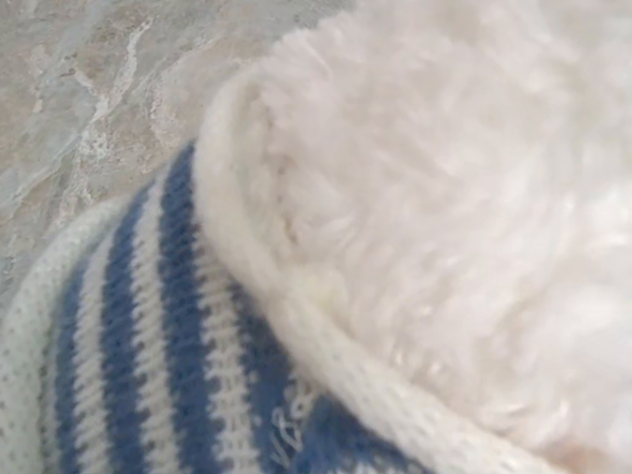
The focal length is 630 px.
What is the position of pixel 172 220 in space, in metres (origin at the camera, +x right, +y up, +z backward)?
(-0.020, 0.002, -0.094)

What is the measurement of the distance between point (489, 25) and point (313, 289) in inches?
1.47

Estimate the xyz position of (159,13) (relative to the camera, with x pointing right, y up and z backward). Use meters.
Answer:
(-0.105, 0.144, -0.472)

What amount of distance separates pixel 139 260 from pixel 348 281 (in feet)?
0.118

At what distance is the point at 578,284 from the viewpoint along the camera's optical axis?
6.9 centimetres

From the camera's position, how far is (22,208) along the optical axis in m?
0.384

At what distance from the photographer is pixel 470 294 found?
0.071m

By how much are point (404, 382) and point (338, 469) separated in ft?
0.041

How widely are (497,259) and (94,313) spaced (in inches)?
2.43

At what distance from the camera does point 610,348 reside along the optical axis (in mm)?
69

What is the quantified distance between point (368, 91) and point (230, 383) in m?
0.040

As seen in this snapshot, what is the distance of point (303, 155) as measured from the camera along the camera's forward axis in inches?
3.27

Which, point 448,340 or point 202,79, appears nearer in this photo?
point 448,340

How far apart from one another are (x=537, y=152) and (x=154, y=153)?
0.350 m

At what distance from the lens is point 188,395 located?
86 millimetres

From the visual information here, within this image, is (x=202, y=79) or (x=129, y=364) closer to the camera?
(x=129, y=364)

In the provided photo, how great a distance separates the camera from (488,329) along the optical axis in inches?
2.76

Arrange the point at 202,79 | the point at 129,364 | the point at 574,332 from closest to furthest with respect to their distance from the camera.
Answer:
the point at 574,332
the point at 129,364
the point at 202,79

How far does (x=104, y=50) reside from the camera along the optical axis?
45.4 centimetres

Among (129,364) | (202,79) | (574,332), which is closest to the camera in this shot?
(574,332)

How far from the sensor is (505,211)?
0.235ft

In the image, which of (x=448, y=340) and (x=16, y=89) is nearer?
(x=448, y=340)

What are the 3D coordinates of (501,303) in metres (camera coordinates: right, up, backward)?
(0.022, -0.008, -0.070)
